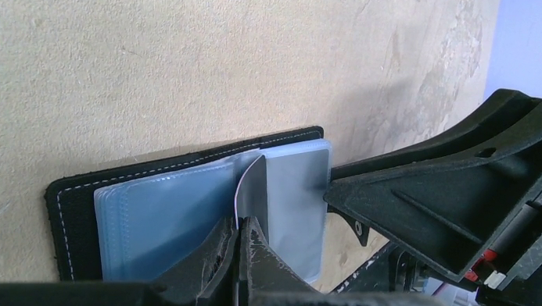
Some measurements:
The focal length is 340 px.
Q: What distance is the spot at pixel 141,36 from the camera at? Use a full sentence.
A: The camera depth at the spot at pixel 141,36 is 4.8 inches.
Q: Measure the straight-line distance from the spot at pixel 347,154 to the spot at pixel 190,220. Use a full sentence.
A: The actual distance between the spot at pixel 347,154 and the spot at pixel 190,220 is close to 5.7 inches.
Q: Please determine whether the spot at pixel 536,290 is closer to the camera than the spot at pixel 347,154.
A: no
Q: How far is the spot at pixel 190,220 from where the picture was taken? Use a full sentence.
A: The distance between the camera and the spot at pixel 190,220 comes out to 5.7 inches.
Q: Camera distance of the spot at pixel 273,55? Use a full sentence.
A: The distance between the camera and the spot at pixel 273,55 comes out to 6.9 inches.
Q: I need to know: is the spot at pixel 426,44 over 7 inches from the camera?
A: yes
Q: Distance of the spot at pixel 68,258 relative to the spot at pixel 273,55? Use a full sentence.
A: Between the spot at pixel 273,55 and the spot at pixel 68,258, the distance is 5.1 inches.
